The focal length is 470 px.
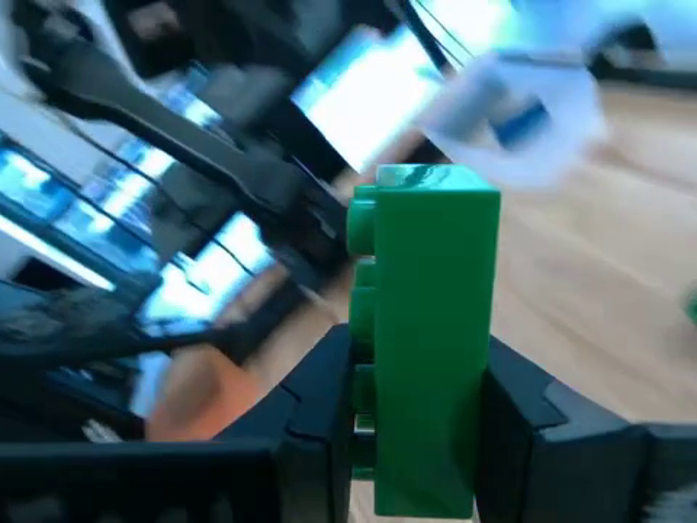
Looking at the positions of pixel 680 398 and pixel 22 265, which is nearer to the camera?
pixel 680 398

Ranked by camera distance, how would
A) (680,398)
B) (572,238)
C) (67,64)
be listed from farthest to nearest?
(67,64), (572,238), (680,398)

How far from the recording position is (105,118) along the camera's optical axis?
0.528 m

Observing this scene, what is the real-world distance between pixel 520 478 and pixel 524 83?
0.602 meters

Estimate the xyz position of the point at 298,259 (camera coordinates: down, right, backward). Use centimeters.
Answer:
(-0.3, -7.1, -66.9)

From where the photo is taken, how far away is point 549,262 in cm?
43.3

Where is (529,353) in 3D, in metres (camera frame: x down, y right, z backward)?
(0.078, 0.152, -0.392)

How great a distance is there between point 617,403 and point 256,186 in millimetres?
421

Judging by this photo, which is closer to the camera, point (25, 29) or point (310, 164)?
point (25, 29)

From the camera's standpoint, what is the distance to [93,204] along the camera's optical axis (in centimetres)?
296.1

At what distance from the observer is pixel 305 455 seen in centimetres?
5.4

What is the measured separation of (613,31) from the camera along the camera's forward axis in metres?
0.520

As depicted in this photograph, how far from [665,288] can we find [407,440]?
35.3cm

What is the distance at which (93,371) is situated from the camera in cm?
60.5

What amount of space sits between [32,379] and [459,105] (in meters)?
0.617

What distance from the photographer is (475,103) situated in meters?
0.608

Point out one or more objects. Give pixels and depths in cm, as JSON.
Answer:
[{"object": "green block", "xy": [424, 334], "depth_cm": 8.0}]

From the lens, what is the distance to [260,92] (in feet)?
3.012
